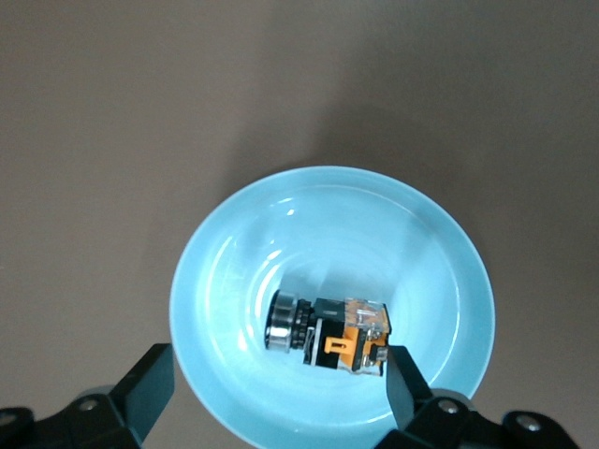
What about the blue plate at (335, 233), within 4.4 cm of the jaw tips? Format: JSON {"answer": false}
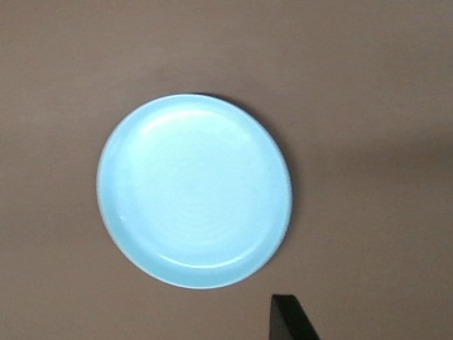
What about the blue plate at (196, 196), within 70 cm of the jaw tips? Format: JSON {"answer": true}
